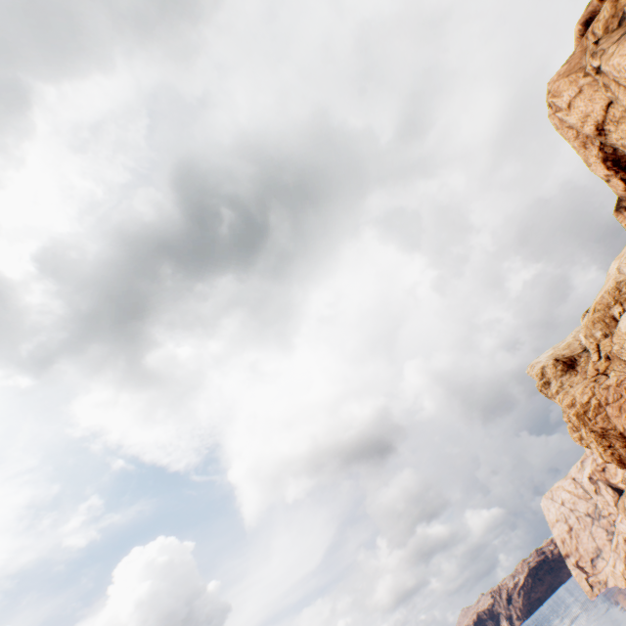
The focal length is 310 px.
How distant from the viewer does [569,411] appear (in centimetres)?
5588

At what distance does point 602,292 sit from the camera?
54.0 metres

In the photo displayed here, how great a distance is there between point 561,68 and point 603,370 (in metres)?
56.0

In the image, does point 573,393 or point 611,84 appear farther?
point 573,393

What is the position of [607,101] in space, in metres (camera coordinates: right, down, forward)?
(11.76, -8.45, 12.48)

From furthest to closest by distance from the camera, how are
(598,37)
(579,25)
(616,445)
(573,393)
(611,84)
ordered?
(573,393) → (616,445) → (579,25) → (598,37) → (611,84)

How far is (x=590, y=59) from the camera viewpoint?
12.0m

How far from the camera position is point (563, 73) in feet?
47.0

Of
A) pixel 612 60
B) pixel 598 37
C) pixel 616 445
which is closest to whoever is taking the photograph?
pixel 612 60

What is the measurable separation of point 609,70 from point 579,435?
6509cm

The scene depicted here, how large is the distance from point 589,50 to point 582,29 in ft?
22.1

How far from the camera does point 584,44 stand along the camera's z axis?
47.8 feet

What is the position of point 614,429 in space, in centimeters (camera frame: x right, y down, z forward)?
(4543, 1760, 4712)

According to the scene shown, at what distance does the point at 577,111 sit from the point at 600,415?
54.0 m

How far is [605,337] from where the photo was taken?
177ft

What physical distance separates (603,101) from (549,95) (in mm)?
2984

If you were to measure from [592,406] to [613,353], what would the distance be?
9039 millimetres

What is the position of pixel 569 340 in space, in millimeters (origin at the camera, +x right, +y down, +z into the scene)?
(53679, 5828, 65438)

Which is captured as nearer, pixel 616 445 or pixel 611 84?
pixel 611 84

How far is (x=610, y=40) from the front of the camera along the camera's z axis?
1135cm

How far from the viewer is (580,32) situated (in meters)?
17.2

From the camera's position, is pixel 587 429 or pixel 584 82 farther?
pixel 587 429

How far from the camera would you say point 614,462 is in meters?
49.5
